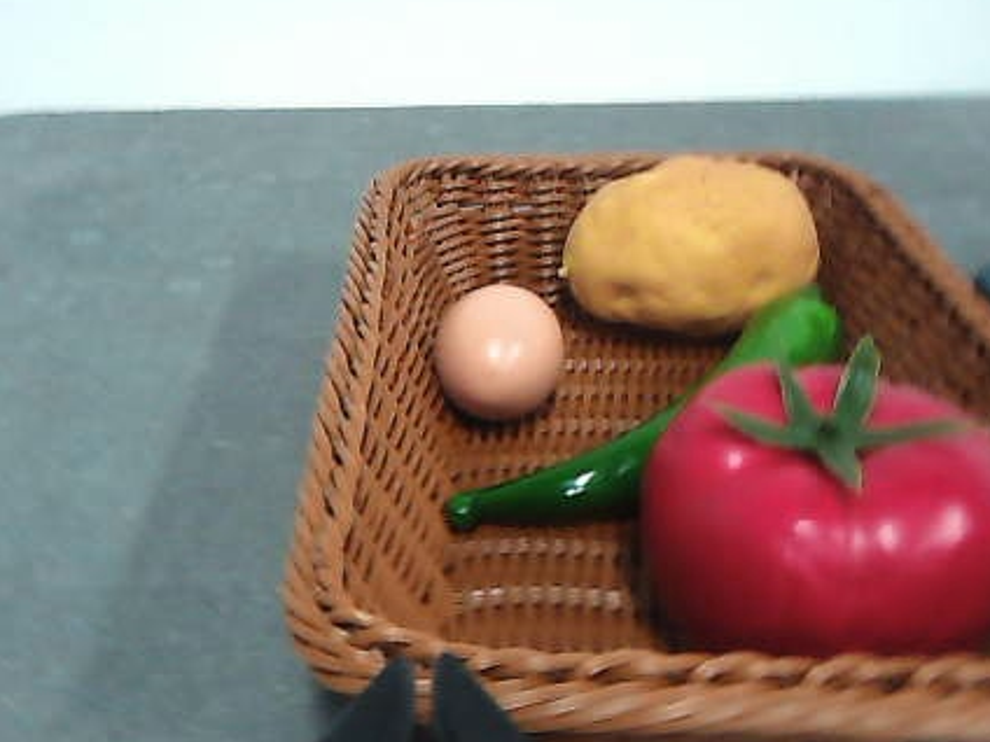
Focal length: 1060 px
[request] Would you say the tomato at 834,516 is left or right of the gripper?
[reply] Right
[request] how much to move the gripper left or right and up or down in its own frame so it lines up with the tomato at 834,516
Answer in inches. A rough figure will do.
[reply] Right by 3 inches, down by 1 inch
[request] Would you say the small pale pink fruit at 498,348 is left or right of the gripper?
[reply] Right
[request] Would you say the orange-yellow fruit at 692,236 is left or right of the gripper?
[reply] Right
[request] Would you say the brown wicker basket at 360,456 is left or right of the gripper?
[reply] Left
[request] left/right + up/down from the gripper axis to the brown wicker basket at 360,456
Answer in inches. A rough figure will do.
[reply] Left by 1 inch; down by 1 inch
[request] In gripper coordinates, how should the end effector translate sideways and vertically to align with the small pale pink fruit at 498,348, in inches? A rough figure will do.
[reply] 1 inch to the right and 1 inch down
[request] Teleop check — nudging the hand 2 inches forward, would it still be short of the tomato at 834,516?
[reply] Yes
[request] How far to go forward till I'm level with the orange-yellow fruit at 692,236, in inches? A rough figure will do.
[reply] Approximately 10 inches
